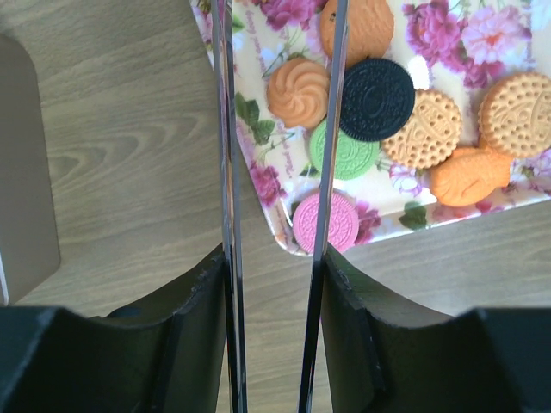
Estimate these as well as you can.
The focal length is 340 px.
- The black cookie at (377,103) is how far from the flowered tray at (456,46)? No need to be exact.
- 60 mm
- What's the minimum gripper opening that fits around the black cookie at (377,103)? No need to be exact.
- 39 mm
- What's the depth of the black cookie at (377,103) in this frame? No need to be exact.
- 188 mm
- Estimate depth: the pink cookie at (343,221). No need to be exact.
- 226 mm
